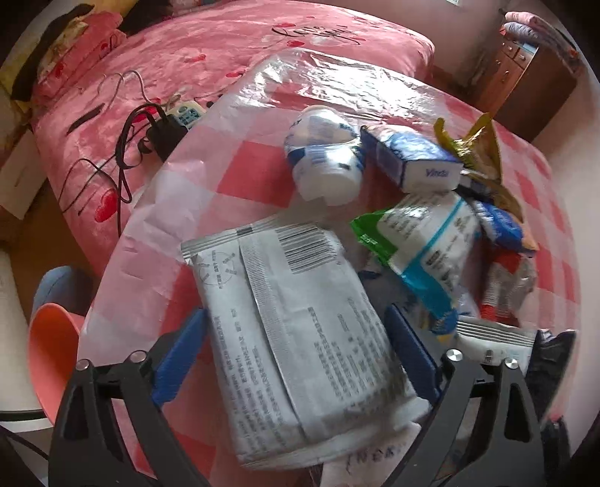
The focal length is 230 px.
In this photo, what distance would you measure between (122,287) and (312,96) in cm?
24.2

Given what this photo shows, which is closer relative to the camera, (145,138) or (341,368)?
(341,368)

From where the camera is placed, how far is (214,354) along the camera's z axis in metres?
0.096

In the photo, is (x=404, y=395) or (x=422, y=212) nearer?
(x=404, y=395)

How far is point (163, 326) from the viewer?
0.399 ft

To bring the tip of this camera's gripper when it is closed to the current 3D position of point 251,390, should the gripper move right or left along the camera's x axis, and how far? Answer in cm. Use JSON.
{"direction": "left", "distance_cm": 2.0}

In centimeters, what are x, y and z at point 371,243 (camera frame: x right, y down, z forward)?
(4.0, -0.1, 11.8)

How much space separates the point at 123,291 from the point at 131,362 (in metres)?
0.072

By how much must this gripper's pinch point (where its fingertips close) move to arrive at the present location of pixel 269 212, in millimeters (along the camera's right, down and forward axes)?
(-18, -57, 24)

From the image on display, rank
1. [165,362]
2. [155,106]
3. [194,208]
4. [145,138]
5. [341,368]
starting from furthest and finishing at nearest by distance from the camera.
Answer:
1. [145,138]
2. [155,106]
3. [194,208]
4. [341,368]
5. [165,362]

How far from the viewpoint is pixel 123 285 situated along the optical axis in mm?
112

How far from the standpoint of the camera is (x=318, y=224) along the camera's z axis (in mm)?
130

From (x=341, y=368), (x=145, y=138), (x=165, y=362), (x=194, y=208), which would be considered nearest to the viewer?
(x=165, y=362)

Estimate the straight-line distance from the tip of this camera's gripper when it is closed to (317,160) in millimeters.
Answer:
89

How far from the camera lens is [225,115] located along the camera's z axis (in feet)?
0.599

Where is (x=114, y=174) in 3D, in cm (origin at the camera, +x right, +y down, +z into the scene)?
(-29.5, -11.4, 27.2)

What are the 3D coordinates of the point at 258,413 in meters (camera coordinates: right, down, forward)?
(-0.016, 0.073, 0.078)

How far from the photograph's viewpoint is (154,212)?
0.133m

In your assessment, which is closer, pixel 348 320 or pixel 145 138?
pixel 348 320

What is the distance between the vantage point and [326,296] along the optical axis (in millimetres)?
107

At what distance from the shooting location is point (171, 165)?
0.149 meters

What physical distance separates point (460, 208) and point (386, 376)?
116 mm

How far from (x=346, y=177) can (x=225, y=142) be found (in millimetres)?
108

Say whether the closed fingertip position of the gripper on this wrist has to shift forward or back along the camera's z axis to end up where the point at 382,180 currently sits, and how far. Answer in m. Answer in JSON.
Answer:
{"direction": "forward", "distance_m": 0.039}

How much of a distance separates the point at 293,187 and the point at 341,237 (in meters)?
0.050

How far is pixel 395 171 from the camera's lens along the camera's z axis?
13.3cm

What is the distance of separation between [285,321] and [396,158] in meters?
0.115
